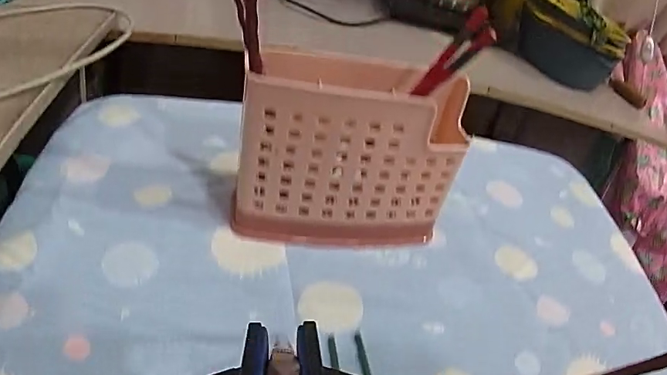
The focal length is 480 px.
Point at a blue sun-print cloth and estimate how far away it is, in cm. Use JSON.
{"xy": [115, 288], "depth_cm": 33.8}
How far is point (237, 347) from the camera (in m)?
0.318
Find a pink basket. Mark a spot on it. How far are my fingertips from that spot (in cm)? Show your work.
Where the fingertips would meet: at (281, 335), depth ≈ 13.1 cm
Pink basket: at (347, 159), depth ≈ 35.1 cm
Forward = object depth − fingertip depth = 35.1 − 13.1 = 22.0 cm
Right of the fingertips ≈ 4.9 cm
Down from the fingertips ≈ -7.4 cm
Distance = √(forward² + right² + down²) = √(22.0² + 4.9² + (-7.4)²) = 23.7 cm
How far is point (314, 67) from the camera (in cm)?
36.6
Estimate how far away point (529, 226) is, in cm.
46.6
